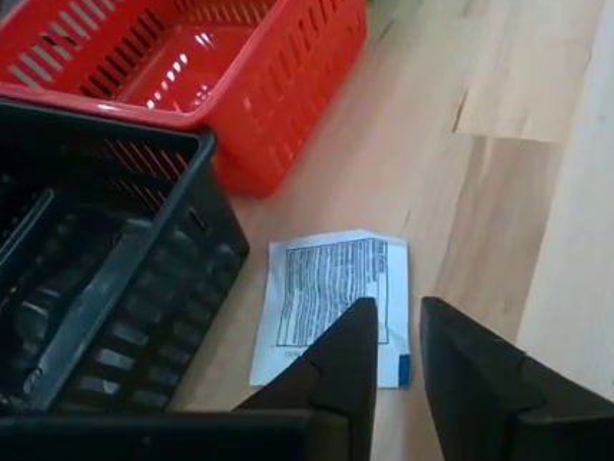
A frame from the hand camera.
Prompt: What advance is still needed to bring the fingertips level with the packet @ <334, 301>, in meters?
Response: 0.036 meters

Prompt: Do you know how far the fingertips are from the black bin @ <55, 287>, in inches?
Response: 6.2 inches

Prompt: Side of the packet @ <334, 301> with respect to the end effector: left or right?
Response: left

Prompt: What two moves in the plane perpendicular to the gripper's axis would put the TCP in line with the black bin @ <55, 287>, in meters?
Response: 0.135 meters left and 0.027 meters down

